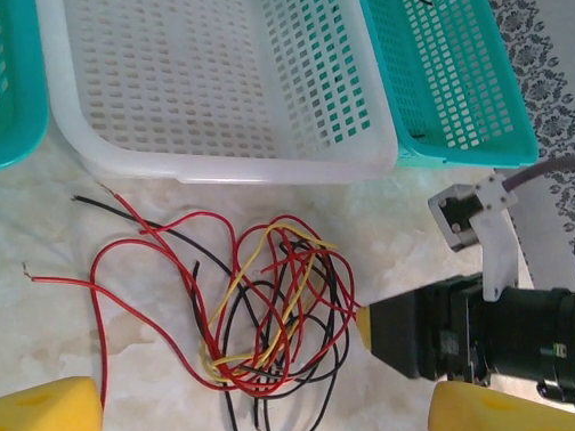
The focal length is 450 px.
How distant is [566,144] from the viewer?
68.4 centimetres

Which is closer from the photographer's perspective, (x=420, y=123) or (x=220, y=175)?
(x=220, y=175)

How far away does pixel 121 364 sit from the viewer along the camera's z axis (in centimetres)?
29.6

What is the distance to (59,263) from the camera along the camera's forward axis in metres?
0.294

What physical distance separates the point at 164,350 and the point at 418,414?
27.4cm

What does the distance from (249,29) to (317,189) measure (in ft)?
0.582

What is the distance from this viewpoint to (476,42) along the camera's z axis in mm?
592

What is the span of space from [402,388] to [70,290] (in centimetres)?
32.5

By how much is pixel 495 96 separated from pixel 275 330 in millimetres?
411

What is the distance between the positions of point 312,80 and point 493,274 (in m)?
0.243

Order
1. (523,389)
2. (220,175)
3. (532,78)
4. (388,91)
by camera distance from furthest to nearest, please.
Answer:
(532,78) → (523,389) → (388,91) → (220,175)

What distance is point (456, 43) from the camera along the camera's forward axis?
60.8 centimetres

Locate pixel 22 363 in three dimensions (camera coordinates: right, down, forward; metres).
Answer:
(-0.164, 0.091, 0.262)

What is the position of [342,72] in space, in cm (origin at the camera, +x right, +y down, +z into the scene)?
(4.8, -12.6, 40.7)

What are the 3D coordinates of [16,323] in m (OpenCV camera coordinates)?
(-0.170, 0.067, 0.267)

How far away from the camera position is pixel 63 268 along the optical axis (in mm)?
294

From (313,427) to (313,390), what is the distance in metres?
0.029

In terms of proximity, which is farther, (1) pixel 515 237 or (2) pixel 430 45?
(2) pixel 430 45

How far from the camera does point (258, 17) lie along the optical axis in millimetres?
469

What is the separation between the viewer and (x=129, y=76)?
1.190 ft

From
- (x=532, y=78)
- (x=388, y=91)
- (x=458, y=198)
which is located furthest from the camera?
(x=532, y=78)

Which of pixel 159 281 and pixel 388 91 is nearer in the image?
pixel 159 281

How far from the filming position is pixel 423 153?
1.309ft
